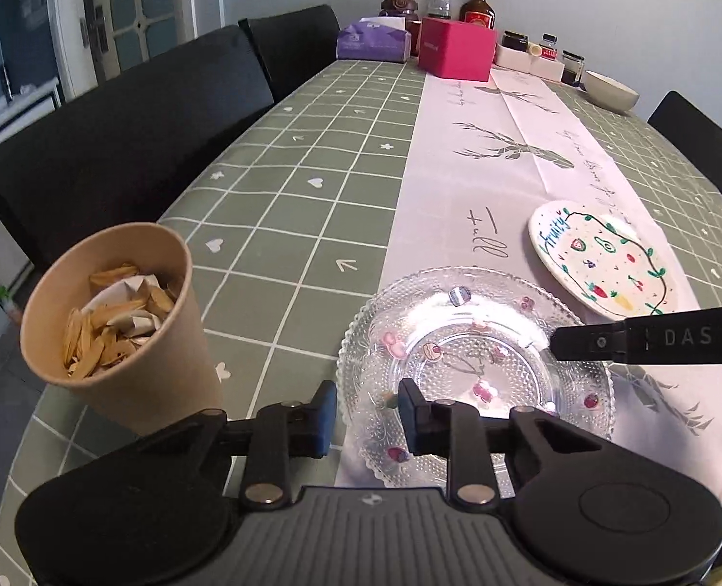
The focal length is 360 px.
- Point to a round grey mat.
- round grey mat not found
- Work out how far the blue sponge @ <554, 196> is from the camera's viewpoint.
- blue sponge not found
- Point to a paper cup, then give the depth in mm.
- <113, 318>, 112 mm
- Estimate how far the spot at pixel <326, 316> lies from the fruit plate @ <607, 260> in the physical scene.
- 230 mm
